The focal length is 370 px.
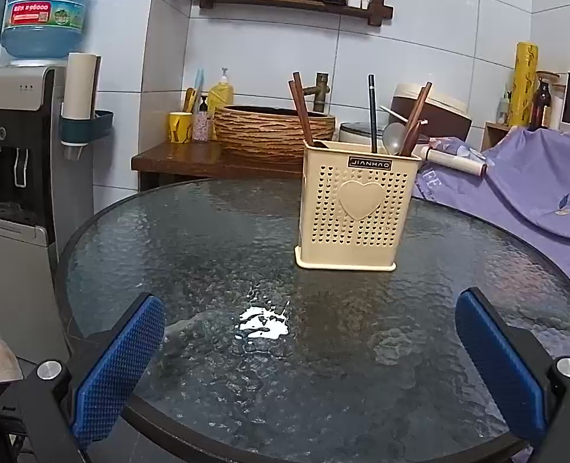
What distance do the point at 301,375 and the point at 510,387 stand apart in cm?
23.3

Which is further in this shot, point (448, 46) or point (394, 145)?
point (448, 46)

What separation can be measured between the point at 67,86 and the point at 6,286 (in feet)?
2.103

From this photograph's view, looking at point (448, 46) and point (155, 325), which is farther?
point (448, 46)

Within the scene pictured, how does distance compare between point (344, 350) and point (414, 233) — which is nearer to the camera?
point (344, 350)

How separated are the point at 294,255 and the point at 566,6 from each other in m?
1.483

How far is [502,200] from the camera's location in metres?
0.869

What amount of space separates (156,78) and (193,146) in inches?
10.39

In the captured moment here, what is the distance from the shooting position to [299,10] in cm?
121.0

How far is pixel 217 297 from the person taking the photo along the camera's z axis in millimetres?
387

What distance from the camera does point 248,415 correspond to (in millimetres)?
242

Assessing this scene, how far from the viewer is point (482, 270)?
1.605 ft

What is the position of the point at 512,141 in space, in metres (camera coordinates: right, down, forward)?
(0.821, -0.308, 1.104)

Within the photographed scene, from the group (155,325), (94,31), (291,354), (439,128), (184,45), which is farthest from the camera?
(184,45)

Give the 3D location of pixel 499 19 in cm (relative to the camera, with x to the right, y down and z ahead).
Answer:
(92.8, -89.8, 117.6)

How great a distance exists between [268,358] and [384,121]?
4.105ft

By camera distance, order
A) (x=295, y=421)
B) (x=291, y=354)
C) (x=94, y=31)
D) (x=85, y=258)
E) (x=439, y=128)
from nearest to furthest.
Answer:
(x=295, y=421) → (x=291, y=354) → (x=85, y=258) → (x=94, y=31) → (x=439, y=128)

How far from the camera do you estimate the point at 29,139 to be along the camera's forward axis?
72.8cm

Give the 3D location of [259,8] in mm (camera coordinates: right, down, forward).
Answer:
(-112, -851, 1207)

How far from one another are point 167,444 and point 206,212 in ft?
1.488

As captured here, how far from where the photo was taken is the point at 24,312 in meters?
0.918

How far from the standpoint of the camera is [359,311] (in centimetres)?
38.3

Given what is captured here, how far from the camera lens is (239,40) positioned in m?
1.255
